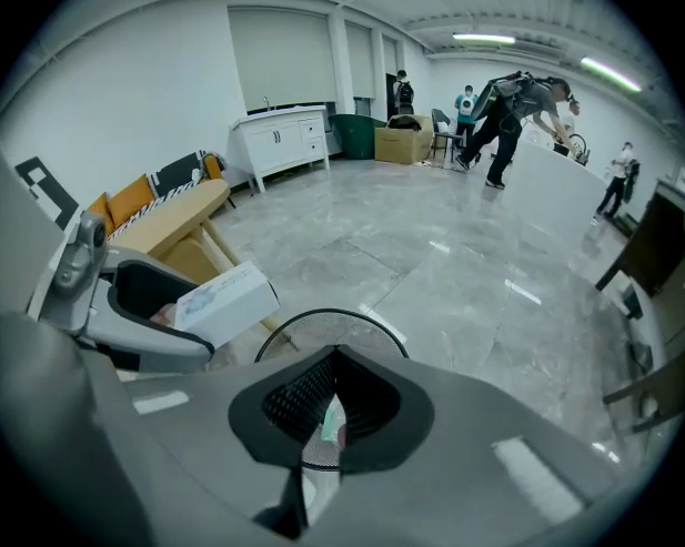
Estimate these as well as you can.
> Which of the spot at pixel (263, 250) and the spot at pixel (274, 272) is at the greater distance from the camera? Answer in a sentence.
Of the spot at pixel (263, 250) and the spot at pixel (274, 272), the one with the larger depth is the spot at pixel (263, 250).
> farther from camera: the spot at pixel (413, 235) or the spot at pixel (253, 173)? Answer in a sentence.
Of the spot at pixel (413, 235) and the spot at pixel (253, 173), the one farther from the camera is the spot at pixel (253, 173).
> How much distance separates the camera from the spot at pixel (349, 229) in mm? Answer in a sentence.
The spot at pixel (349, 229) lies at roughly 916 millimeters from the camera.
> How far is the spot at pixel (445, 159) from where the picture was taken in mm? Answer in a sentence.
The spot at pixel (445, 159) lies at roughly 2100 millimeters from the camera.
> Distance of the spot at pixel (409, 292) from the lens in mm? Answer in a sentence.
In camera coordinates, the spot at pixel (409, 292) has a depth of 600 millimeters.
